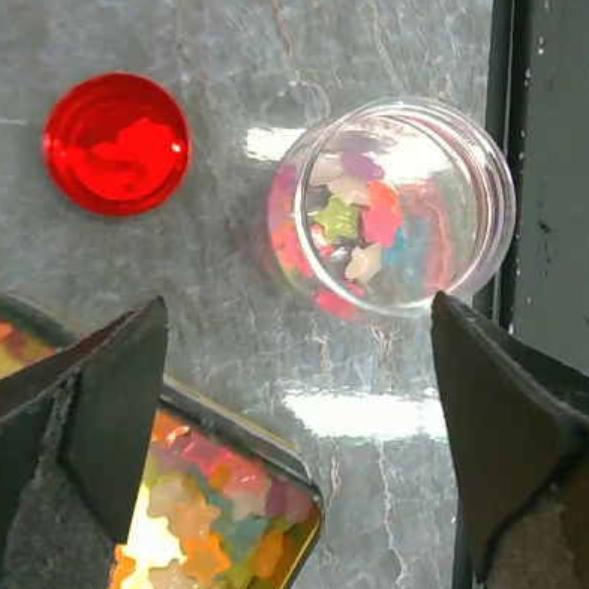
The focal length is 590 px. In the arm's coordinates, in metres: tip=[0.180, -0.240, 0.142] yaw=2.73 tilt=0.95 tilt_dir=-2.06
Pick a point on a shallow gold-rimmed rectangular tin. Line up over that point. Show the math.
Shallow gold-rimmed rectangular tin: pixel (281, 453)
Going straight down, the gripper lands at: (271, 295)
Error right in the picture ≈ 0.003 m
Error up in the picture ≈ -0.069 m
Picture right, in the arm's axes = (cos(yaw), sin(yaw)) = (cos(2.73), sin(2.73)) = (-0.916, 0.400)
Picture up, in the arm's axes = (-sin(yaw), cos(yaw)) = (-0.400, -0.916)
Move = error right · picture right + error up · picture up = 0.003 · (-0.916, 0.400) + (-0.069) · (-0.400, -0.916) = (0.025, 0.064) m
Goal = tip + move = (0.180, -0.240) + (0.025, 0.064) = (0.205, -0.176) m
Length of the move = √(0.025² + 0.064²) = 0.069 m
Lined up before the move (within 0.02 m)? 0.069 ≥ 0.02, so no
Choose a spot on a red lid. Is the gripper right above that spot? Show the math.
Red lid: pixel (116, 144)
Going straight down, the gripper lands at: (271, 295)
Error right in the picture ≈ -0.072 m
Error up in the picture ≈ 0.070 m
Picture right, in the arm's axes = (cos(yaw), sin(yaw)) = (cos(2.73), sin(2.73)) = (-0.916, 0.400)
Picture up, in the arm's axes = (-sin(yaw), cos(yaw)) = (-0.400, -0.916)
Move = error right · picture right + error up · picture up = -0.072 · (-0.916, 0.400) + 0.070 · (-0.400, -0.916) = (0.038, -0.093) m
Goal = tip + move = (0.180, -0.240) + (0.038, -0.093) = (0.218, -0.333) m
Length of the move = √(0.038² + (-0.093)²) = 0.100 m
Lined up (within 0.02 m)? 0.100 ≥ 0.02, so no
